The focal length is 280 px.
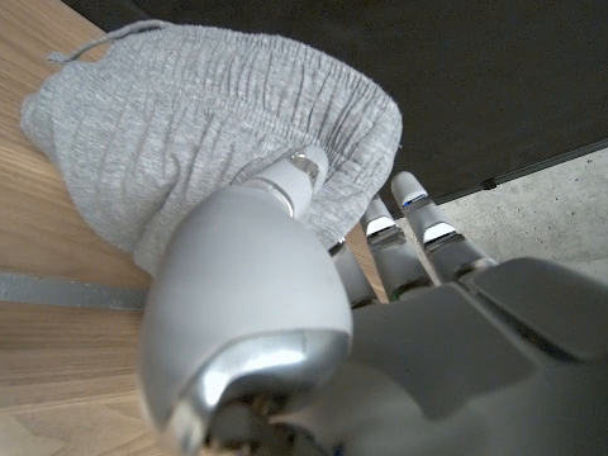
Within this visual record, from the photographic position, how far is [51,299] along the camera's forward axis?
0.20m

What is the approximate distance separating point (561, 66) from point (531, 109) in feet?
0.23

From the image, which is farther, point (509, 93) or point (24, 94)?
point (509, 93)

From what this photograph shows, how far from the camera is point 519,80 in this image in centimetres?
39.6

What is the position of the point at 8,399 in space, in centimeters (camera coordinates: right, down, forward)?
(-20.1, 10.7, 17.1)

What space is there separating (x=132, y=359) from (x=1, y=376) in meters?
0.09

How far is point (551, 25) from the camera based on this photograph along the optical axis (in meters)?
0.34

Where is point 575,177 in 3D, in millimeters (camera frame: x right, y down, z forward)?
(596, -99, 672)

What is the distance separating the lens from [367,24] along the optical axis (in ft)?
1.02

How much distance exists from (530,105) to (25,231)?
0.61 metres

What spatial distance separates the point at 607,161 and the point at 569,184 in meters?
0.07

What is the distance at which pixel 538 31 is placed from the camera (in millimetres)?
338

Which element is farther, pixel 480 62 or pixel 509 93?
pixel 509 93

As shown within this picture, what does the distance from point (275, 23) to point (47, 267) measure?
0.30 m

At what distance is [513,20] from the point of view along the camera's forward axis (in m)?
0.33

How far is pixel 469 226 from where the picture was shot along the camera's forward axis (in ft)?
2.52

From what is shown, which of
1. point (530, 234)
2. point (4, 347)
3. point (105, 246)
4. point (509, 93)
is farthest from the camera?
point (530, 234)

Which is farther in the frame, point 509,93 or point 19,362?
point 509,93

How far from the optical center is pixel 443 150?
20.24 inches

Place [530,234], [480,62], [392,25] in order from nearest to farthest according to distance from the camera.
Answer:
1. [392,25]
2. [480,62]
3. [530,234]

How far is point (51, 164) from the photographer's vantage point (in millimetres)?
229

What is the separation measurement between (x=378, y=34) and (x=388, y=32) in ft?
0.03

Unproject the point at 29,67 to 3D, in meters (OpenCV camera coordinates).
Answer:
(-0.242, -0.130, 0.236)
